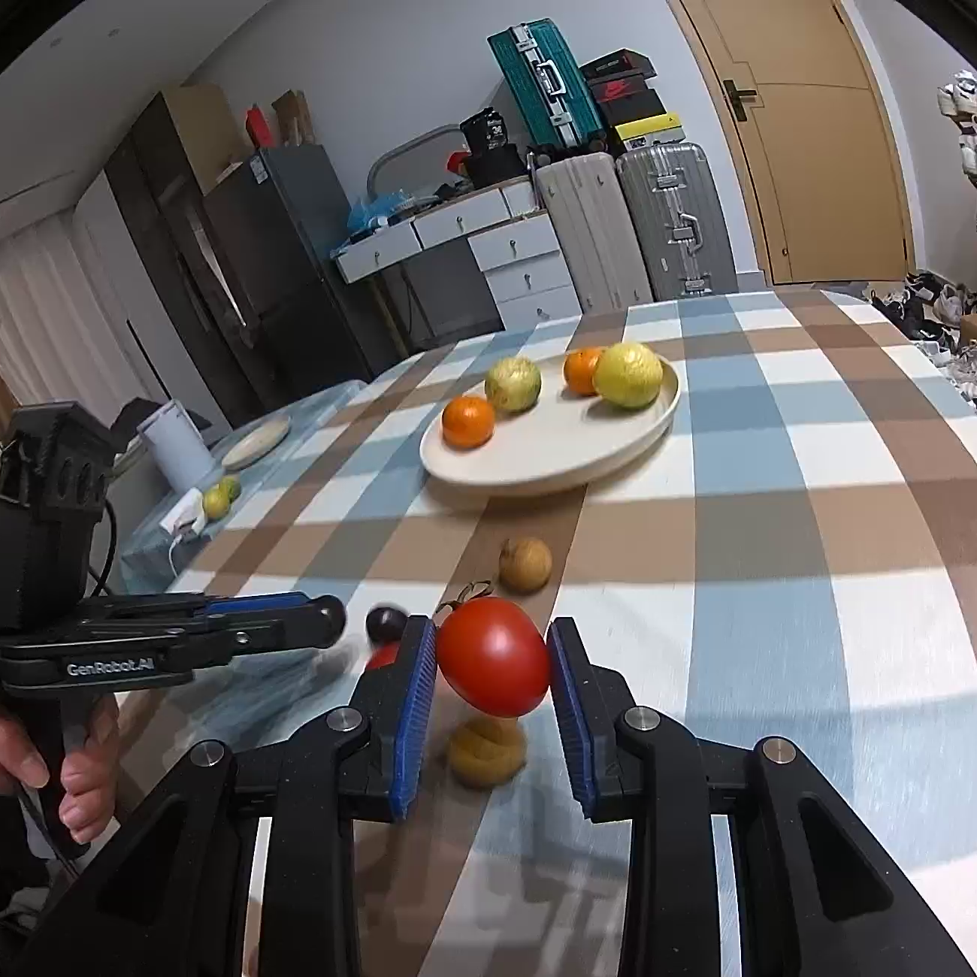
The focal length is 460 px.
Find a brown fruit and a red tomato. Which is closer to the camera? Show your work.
Brown fruit: pixel (486, 751), depth ≈ 17.3 cm
Red tomato: pixel (492, 656), depth ≈ 12.1 cm
Depths: 12.1 < 17.3
Closer: red tomato
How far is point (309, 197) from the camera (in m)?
2.049
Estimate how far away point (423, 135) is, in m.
1.975
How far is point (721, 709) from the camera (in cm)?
17.1
